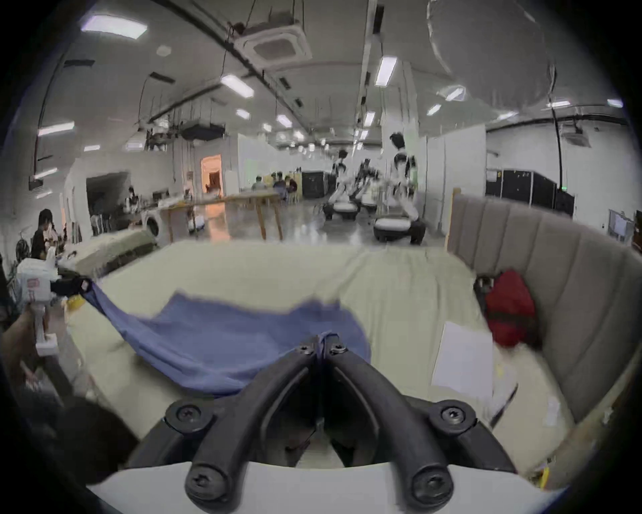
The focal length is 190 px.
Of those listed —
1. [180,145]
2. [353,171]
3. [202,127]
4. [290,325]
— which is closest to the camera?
[290,325]

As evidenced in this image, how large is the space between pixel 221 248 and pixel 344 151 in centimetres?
340.2

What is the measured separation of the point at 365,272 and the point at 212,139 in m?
8.276

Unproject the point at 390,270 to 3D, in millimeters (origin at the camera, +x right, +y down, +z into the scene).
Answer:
(290, 54, 761)

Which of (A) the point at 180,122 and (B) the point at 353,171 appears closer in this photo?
(B) the point at 353,171

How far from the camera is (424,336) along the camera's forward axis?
15.74 inches

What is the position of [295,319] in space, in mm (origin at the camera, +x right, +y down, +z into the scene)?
(-67, 159, 467)

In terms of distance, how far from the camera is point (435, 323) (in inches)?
17.12

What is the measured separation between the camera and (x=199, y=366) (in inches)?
12.27

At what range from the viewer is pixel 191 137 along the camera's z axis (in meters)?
4.984

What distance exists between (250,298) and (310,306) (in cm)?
21.9

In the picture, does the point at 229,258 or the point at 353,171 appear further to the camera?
the point at 353,171

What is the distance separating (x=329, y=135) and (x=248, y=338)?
913.2 cm

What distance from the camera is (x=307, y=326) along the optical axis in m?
0.444

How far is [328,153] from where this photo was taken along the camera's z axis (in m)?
7.683

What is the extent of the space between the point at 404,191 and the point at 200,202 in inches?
101.47

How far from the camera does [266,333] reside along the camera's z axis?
0.427 metres

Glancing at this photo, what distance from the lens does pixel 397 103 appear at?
422.6cm

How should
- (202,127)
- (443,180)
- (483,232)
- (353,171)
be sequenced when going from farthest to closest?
(202,127) → (353,171) → (443,180) → (483,232)

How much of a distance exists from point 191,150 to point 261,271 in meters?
8.671

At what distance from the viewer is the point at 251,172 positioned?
23.023 ft

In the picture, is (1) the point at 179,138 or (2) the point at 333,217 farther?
(1) the point at 179,138

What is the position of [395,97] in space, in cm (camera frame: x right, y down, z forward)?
(225.7, -489.1, 414.3)
